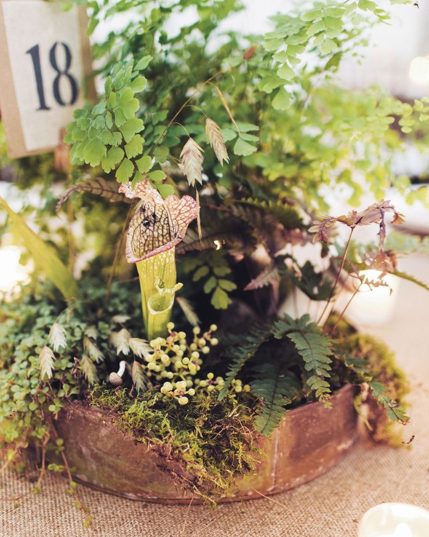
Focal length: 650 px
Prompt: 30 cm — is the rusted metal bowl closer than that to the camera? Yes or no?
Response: No.

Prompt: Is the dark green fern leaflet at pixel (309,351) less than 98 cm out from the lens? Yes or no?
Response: Yes.

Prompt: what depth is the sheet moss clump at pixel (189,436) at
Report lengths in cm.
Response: 53.7 cm.

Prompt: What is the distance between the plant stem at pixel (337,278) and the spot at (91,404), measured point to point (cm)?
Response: 24.5 cm.

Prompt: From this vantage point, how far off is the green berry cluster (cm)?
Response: 57.8 cm.

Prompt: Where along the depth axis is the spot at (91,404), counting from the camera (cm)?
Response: 56.4 cm.

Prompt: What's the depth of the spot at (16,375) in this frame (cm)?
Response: 59.8 cm.

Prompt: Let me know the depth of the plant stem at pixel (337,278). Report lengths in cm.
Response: 58.5 cm.

